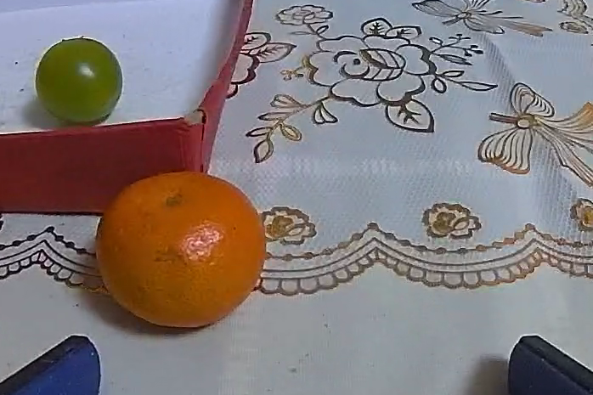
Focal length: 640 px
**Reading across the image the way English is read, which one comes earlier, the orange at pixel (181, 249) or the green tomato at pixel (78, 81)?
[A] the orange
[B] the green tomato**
B

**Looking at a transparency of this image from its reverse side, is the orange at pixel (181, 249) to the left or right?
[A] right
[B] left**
A

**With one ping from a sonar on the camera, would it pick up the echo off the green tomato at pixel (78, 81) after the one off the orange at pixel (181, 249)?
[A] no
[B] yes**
B

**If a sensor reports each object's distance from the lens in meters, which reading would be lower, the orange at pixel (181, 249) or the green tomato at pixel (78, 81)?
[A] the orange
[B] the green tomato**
A

